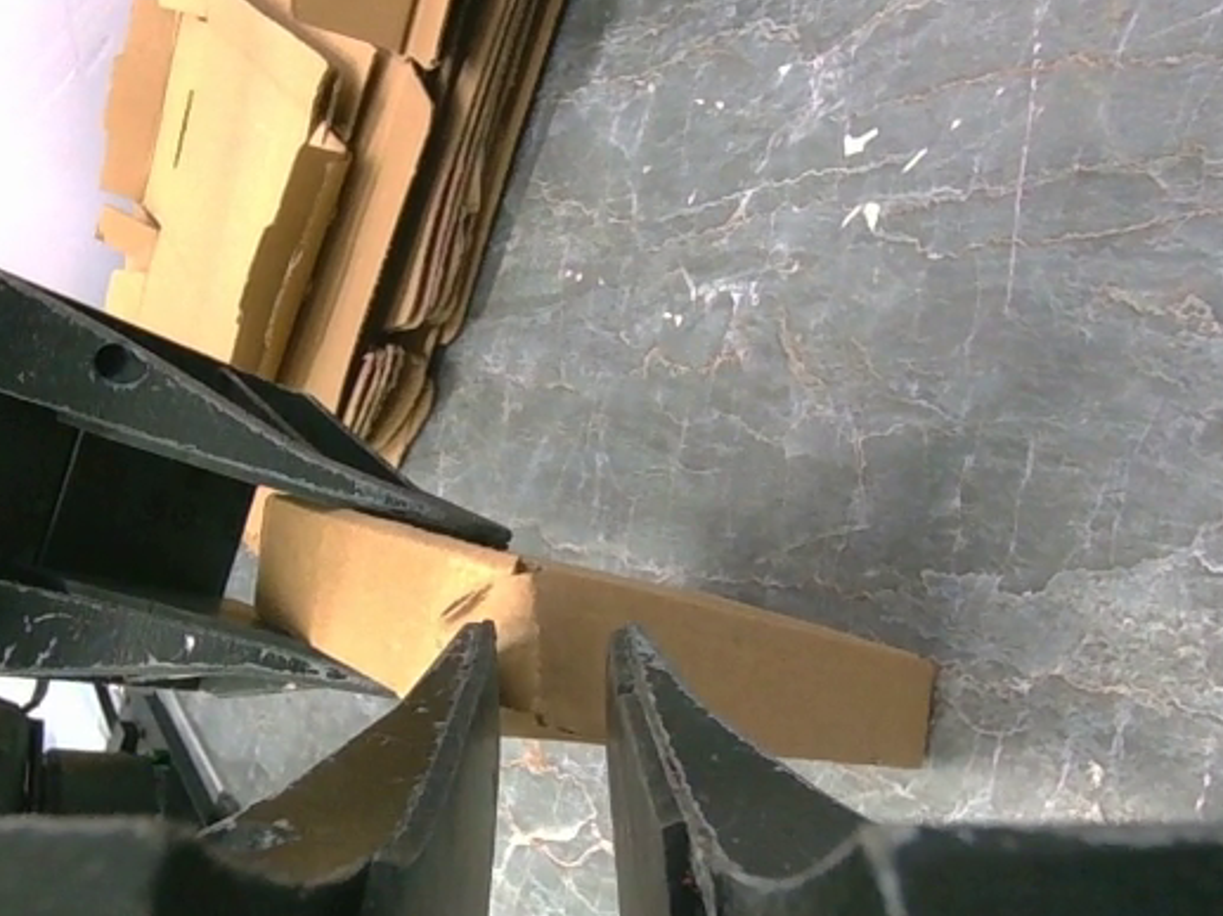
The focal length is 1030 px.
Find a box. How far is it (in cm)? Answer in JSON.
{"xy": [370, 585], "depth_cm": 18.3}
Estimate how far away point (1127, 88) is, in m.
0.234
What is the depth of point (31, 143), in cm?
67.0
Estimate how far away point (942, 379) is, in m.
0.255
